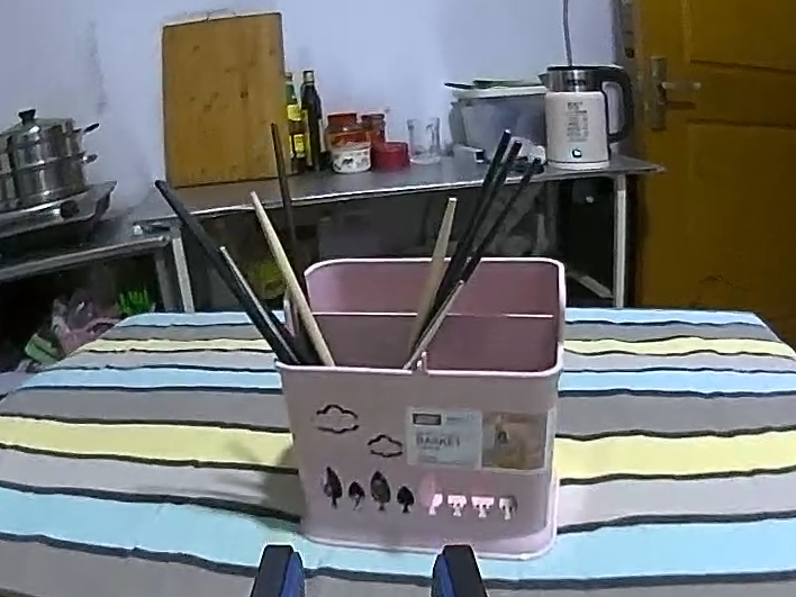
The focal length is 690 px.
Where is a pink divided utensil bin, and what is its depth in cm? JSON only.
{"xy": [437, 454], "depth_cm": 35.0}
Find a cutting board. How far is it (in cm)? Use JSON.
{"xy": [226, 63], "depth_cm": 157.5}
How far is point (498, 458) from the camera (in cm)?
34.1
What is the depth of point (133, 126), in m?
1.641
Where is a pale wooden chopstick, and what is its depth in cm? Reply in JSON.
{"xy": [295, 292], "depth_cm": 37.3}
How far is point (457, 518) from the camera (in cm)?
36.4
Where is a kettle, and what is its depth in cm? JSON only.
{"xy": [576, 109], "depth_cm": 137.1}
